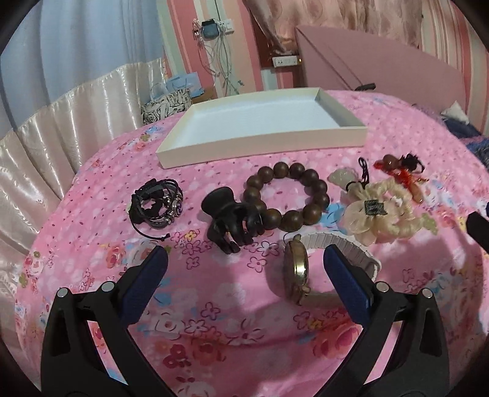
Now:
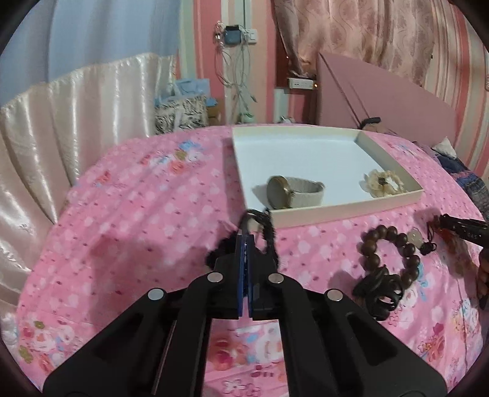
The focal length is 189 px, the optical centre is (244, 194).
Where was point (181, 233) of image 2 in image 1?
[125, 186]
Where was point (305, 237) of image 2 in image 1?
[199, 178]
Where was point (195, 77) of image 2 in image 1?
[184, 73]
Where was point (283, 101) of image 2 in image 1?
[271, 80]
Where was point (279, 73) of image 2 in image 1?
[262, 54]
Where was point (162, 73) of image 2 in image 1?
[154, 75]
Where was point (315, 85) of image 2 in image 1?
[299, 59]
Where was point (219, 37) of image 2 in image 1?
[198, 33]
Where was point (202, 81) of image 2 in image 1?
[191, 76]
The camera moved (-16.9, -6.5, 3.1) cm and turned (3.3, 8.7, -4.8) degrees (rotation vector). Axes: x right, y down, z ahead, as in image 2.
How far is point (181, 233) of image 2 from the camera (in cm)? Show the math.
In image 1: (125, 186)
Lens distortion: too large to triangulate
Depth by eye ≈ 21.5 cm
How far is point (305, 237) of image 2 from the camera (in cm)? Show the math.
In image 1: (199, 178)
Lens distortion: small
Without the rotation = (199, 178) rotated by (-3.3, -8.7, 4.8) degrees = (169, 183)
Shift in x = 169 − 305 = -136 px
Pixels from centre = 169 − 244 = -75 px
Depth = (focal length × move right − pixels from centre × move ahead) / shift = (189 × (-16.9) − (-75) × 3.1) / (-136) = (-3194.1 − (-232.5)) / (-136) = -2961.6 / (-136) = 21.8 cm
